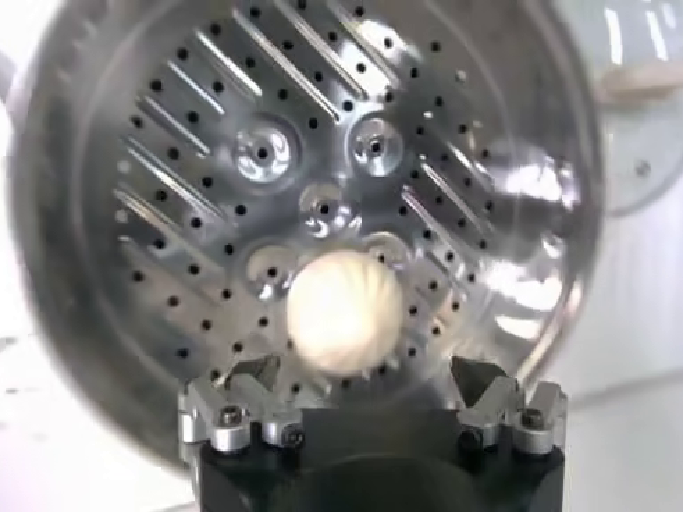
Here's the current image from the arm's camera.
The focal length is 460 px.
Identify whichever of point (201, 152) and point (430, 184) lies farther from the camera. point (430, 184)
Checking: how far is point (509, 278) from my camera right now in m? 0.316
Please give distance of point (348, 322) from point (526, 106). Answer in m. 0.176
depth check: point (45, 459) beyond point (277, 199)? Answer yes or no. yes
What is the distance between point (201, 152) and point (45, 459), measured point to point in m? 0.344
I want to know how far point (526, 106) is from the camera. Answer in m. 0.291
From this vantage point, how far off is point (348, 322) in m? 0.268
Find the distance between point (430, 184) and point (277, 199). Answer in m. 0.102
